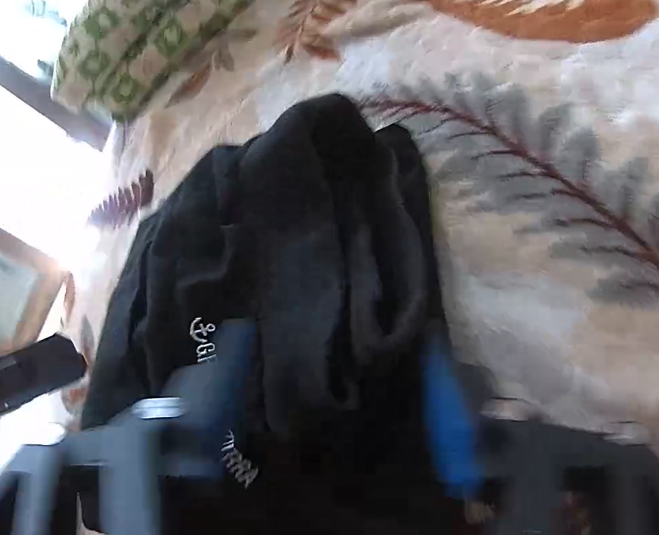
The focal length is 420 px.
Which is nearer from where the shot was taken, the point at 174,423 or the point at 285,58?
the point at 174,423

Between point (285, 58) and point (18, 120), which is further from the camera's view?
point (18, 120)

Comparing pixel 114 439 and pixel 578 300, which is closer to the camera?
pixel 114 439

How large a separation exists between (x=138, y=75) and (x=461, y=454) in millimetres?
540

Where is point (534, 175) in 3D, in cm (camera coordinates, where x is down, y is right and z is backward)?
(-3.4, 8.1, -14.8)

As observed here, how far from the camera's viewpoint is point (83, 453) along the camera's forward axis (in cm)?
6.9

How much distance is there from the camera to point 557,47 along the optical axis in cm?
15.8

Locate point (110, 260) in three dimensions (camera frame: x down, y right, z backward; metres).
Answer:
(-0.003, -0.212, -0.369)

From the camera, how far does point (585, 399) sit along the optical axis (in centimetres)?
11.1

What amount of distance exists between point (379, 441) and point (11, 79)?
1.574m

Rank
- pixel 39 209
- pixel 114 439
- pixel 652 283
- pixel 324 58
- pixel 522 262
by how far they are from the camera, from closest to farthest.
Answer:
1. pixel 114 439
2. pixel 652 283
3. pixel 522 262
4. pixel 324 58
5. pixel 39 209

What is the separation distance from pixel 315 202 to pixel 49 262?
2185 mm

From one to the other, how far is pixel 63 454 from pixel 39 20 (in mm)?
1412

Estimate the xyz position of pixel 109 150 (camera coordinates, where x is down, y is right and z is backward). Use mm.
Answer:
(-161, -319, -532)

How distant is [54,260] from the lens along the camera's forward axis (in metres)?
1.816

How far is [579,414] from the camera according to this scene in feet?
0.360

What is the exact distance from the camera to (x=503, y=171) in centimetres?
15.7

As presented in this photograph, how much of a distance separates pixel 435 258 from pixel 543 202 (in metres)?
0.047

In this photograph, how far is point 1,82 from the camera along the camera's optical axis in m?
1.013

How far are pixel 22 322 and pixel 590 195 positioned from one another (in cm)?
248.5

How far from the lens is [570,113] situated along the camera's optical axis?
146 millimetres

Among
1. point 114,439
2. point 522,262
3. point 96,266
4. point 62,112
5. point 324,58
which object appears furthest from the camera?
point 62,112

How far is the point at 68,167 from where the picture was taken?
67.30 inches
